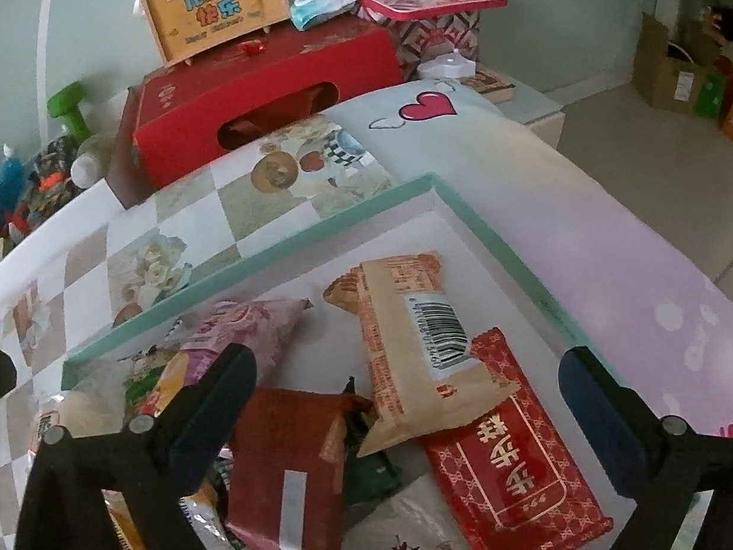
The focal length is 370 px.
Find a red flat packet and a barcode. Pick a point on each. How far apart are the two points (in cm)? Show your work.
Red flat packet: at (517, 468), depth ≈ 12.4 cm
Barcode: at (440, 331), depth ≈ 13.7 cm
Offset in the image plane ≈ 6.7 cm
Depth offset = 13.7 - 12.4 = 1.3 cm
Straight-line distance = sqrt(offset in the image plane^2 + depth offset^2) = sqrt(6.7^2 + 1.3^2) = 6.8 cm
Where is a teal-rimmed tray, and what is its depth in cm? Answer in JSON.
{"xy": [339, 225], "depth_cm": 20.9}
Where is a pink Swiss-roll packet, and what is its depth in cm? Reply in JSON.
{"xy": [244, 326], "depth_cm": 15.5}
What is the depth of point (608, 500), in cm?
11.5
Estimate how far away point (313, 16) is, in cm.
41.6
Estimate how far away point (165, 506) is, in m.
0.042
